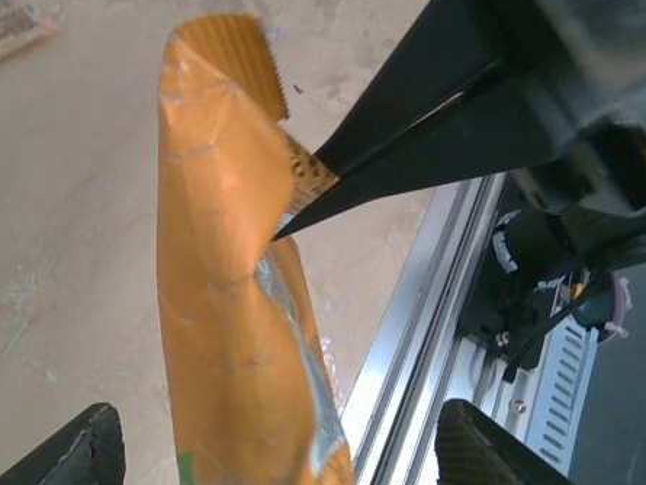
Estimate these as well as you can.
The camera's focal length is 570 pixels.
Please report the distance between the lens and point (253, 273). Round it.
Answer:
10cm.
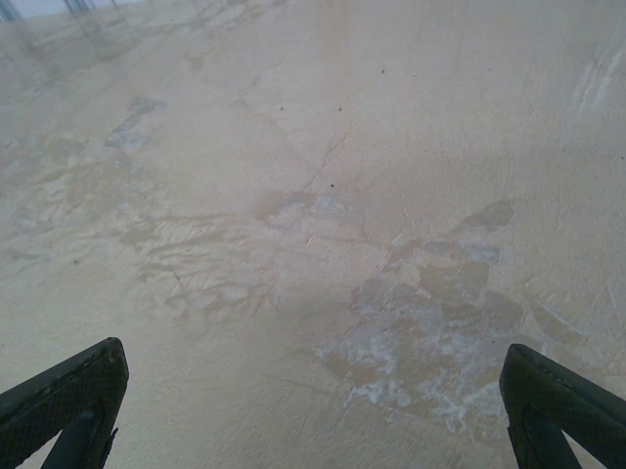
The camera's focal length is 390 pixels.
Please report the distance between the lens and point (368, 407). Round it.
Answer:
14cm.
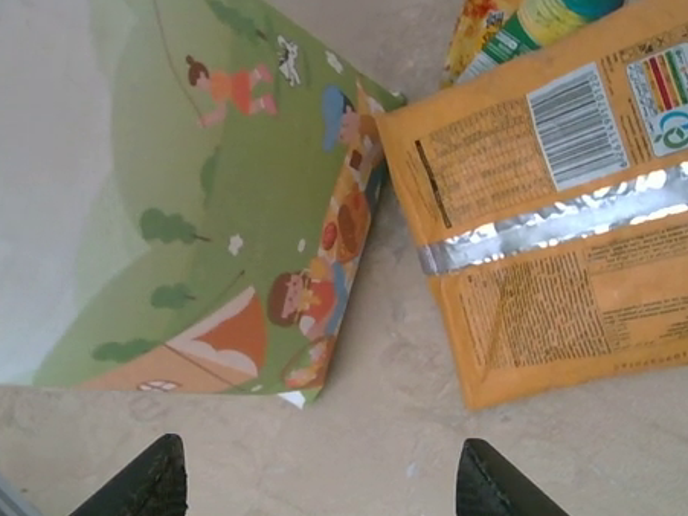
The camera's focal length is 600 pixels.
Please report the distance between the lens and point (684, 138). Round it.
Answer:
23cm.
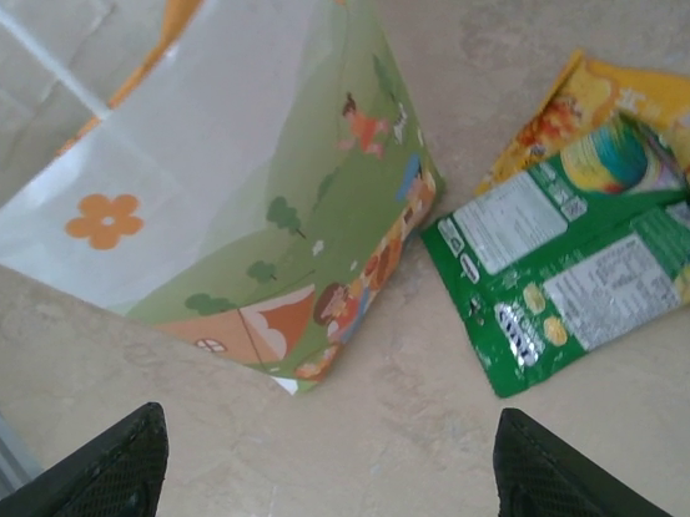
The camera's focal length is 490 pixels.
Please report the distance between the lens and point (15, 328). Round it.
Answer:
52cm.
